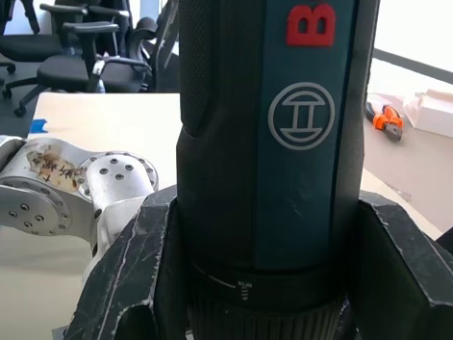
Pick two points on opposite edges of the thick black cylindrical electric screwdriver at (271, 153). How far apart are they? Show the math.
Real size ≈ 3.6 cm
Edges: (177, 152), (363, 154)
Size in the image = √((363 − 177)² + (154 − 152)²) = 186 px
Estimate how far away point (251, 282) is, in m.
0.074
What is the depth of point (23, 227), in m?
0.252
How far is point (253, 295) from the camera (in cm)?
7.5
